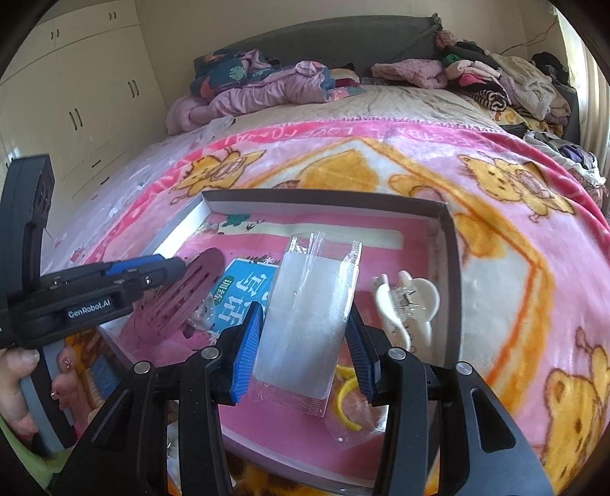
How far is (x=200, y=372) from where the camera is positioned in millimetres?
63

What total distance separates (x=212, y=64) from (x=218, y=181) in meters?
1.429

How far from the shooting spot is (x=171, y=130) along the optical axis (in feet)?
4.254

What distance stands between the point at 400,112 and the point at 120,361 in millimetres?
851

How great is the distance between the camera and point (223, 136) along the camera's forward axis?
806 millimetres

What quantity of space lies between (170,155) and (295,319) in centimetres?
91.2

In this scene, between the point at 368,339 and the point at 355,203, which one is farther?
the point at 355,203

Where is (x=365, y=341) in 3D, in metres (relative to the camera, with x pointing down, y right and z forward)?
(0.035, 0.024, 0.085)

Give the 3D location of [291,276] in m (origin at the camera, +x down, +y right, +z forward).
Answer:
(0.013, -0.006, 0.118)

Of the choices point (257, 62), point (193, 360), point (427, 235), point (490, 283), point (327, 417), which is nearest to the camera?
point (193, 360)

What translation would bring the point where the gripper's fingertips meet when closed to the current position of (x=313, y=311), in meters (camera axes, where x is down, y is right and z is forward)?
(-0.008, 0.004, -0.021)

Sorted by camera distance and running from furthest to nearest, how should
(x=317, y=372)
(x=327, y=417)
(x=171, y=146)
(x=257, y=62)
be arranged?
(x=257, y=62)
(x=171, y=146)
(x=327, y=417)
(x=317, y=372)

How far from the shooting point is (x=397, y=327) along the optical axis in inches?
4.79

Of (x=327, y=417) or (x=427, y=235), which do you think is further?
(x=427, y=235)

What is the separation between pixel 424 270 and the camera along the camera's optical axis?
0.183 m

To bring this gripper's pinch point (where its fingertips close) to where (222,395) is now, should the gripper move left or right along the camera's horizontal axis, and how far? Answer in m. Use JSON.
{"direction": "left", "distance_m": 0.026}

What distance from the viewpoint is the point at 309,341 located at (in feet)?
0.337

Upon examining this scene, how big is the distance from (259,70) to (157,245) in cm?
132.6

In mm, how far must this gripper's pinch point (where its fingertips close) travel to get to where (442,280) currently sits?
113

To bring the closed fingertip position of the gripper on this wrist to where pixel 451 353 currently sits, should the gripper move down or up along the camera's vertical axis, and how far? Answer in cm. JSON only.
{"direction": "down", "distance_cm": 2.2}

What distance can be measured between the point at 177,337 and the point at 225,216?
175 millimetres

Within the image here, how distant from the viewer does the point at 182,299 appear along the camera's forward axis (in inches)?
7.22

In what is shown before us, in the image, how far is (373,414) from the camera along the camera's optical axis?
103 mm

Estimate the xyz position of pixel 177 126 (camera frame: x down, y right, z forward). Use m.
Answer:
(-0.845, -0.852, 1.265)

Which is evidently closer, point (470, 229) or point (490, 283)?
point (490, 283)

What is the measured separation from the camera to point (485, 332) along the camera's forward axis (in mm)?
127

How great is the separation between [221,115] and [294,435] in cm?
140.0
